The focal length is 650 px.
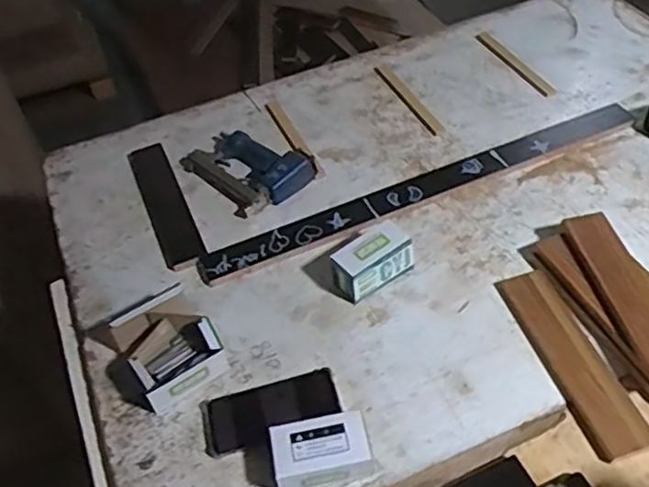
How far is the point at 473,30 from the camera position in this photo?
1363 mm

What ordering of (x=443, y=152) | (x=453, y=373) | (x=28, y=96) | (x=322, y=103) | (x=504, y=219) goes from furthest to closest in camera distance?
(x=28, y=96) > (x=322, y=103) > (x=443, y=152) > (x=504, y=219) > (x=453, y=373)

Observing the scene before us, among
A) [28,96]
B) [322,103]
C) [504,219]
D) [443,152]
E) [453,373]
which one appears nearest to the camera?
[453,373]

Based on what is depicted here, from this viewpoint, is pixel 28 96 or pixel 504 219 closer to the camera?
pixel 504 219

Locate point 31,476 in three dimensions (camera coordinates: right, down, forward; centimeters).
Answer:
(-66.2, 52.6, 147.0)

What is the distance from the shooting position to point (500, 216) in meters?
1.011

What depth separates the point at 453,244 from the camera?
3.206 ft

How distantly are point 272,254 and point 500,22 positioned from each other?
30.21 inches

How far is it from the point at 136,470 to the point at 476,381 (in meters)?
0.434

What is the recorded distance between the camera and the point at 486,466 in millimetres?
754

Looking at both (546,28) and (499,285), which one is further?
(546,28)

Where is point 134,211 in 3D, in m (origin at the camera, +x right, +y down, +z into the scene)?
(-0.309, -0.051, 1.057)

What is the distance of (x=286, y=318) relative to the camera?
0.898 m

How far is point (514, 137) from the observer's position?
3.707ft

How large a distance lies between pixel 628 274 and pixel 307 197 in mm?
484

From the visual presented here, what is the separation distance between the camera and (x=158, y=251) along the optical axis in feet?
3.282

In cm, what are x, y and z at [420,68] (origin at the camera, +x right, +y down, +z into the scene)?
(19.0, -34.6, 128.6)

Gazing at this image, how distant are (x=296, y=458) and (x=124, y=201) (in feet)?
1.807

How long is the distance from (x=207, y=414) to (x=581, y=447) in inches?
17.71

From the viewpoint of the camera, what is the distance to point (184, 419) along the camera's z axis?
0.821m

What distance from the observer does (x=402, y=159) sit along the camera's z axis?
1.114 meters

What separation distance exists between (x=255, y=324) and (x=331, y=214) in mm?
225

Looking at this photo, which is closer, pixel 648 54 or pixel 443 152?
pixel 443 152
